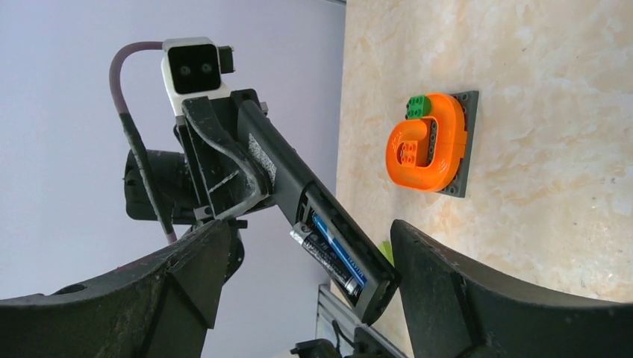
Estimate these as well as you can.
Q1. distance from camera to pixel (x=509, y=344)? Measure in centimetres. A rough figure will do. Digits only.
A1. 6

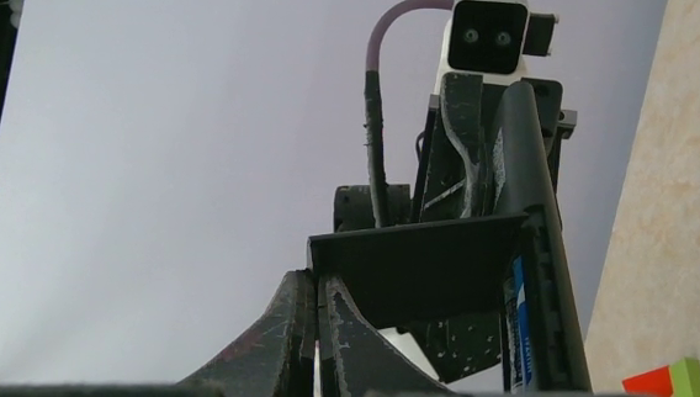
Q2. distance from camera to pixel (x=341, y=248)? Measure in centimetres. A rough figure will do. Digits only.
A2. 14

